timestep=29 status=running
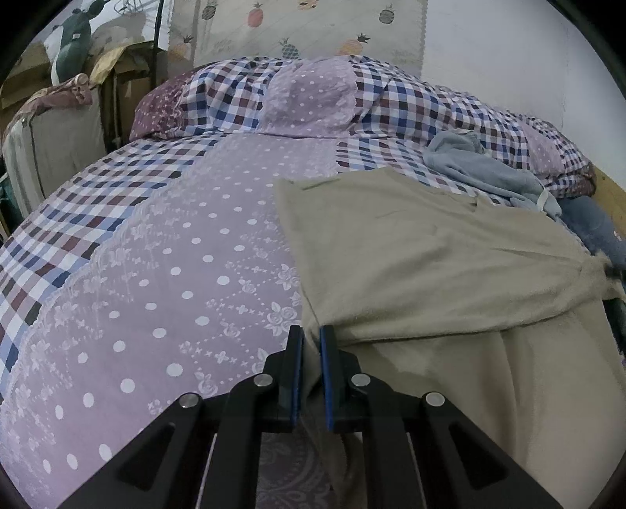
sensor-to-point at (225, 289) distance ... 0.168 m
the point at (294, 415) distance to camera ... 0.066 m
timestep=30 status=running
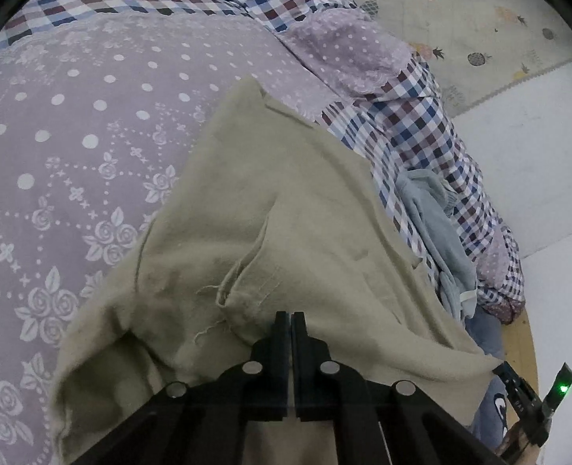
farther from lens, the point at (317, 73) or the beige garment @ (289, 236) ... the point at (317, 73)
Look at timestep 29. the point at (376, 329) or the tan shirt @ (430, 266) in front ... the point at (376, 329)
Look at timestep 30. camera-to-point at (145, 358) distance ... 0.071 m
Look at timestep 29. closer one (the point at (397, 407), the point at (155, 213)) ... the point at (397, 407)
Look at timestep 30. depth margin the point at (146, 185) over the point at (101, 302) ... 0.041 m
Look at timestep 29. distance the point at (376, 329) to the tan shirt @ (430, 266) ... 0.096 m
